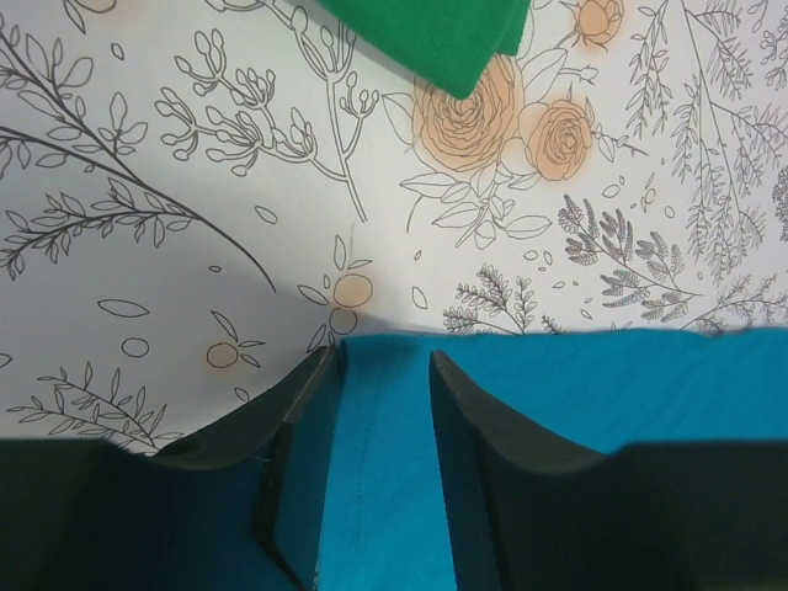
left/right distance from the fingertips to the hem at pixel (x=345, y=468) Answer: Around 1.2cm to the left.
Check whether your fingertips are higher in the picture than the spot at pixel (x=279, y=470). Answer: Yes.
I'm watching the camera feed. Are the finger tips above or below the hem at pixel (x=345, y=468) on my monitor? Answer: In the photo, the finger tips are above the hem at pixel (x=345, y=468).
